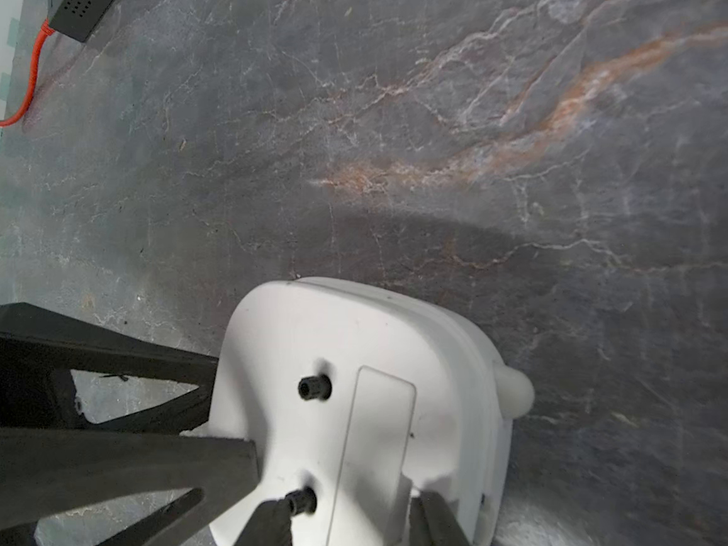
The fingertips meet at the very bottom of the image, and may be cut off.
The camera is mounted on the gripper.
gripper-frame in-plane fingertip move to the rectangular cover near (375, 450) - 6 mm to the right; 8 mm up
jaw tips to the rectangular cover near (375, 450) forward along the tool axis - 15 mm
